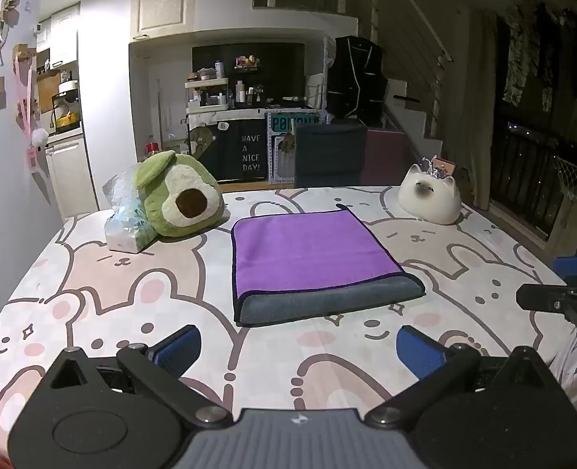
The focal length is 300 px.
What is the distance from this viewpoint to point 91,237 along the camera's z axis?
2.008 ft

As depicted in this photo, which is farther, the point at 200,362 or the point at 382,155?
the point at 382,155

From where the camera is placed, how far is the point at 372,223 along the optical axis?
672 mm

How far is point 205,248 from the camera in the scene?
0.57m

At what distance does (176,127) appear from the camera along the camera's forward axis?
2411mm

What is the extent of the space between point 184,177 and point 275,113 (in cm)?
173.3

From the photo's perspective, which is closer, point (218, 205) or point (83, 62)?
point (218, 205)

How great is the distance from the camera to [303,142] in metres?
1.38

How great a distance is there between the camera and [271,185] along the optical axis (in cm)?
238.4

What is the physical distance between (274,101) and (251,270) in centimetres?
224.6

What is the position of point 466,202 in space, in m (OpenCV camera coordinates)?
(1.909, -0.384, 2.774)

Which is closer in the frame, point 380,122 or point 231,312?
point 231,312

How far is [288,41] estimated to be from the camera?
218.0 cm

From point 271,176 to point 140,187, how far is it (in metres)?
1.85

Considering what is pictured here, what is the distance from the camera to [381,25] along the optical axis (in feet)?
6.10

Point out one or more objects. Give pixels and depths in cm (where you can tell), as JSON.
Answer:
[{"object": "purple towel", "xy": [311, 250], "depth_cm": 55.7}, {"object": "clear plastic bag", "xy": [127, 223]}, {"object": "green avocado plush", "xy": [180, 195], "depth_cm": 58.1}]

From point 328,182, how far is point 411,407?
1515mm

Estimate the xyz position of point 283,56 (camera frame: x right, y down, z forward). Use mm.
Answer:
(-52, -1555, 2250)
